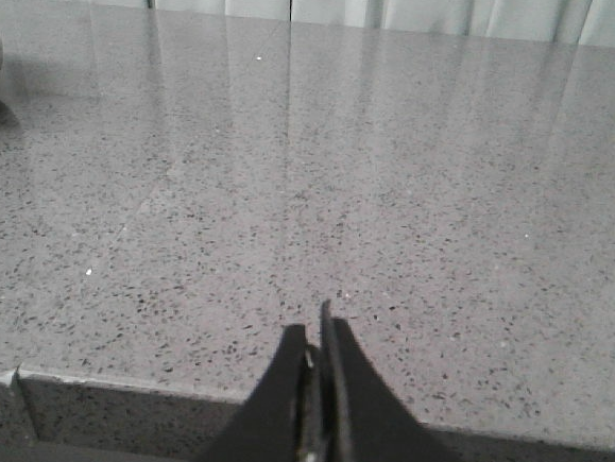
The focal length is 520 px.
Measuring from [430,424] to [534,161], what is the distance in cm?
24.7

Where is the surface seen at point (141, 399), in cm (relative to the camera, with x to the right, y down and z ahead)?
(-5.8, 5.9, 18.7)

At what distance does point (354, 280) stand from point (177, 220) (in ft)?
0.330

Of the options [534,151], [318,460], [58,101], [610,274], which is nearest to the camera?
[318,460]

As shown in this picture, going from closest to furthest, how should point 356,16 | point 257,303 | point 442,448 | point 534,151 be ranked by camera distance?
1. point 442,448
2. point 257,303
3. point 534,151
4. point 356,16

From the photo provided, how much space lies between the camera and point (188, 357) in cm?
19.8

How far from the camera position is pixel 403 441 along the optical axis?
0.071 m

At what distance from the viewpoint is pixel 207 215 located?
0.282 m

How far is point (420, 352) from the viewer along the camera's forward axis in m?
0.207

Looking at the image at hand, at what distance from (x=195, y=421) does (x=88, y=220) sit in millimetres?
132

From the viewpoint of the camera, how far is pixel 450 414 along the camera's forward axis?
0.603 feet

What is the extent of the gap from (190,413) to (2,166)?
216 mm

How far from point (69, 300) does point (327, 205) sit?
0.142 meters

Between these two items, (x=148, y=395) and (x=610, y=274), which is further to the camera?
(x=610, y=274)

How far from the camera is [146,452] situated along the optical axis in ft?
0.655

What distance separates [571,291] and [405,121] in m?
0.212

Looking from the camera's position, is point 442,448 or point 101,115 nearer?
point 442,448

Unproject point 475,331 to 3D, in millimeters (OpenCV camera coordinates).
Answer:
(69, 42, 218)

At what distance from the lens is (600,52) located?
66.5 cm

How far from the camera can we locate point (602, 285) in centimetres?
25.1

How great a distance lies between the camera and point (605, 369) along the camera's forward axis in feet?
0.675

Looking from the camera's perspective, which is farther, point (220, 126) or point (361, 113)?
point (361, 113)

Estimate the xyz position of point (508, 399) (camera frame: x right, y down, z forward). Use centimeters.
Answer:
(7.2, 6.0, 19.0)
